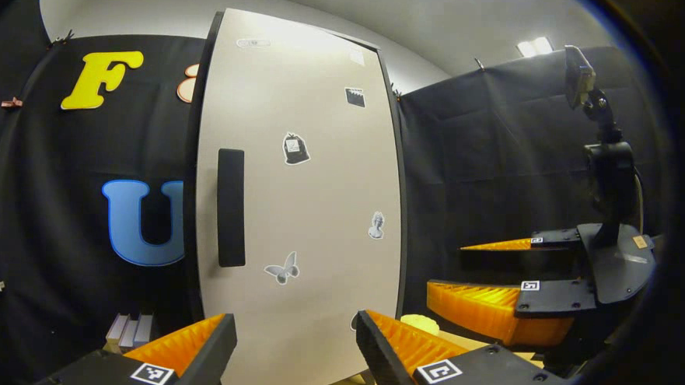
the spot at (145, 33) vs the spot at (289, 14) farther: spot at (289, 14)
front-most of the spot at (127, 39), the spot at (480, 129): spot at (127, 39)
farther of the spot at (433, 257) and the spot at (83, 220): spot at (433, 257)
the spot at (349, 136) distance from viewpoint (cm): 40.5
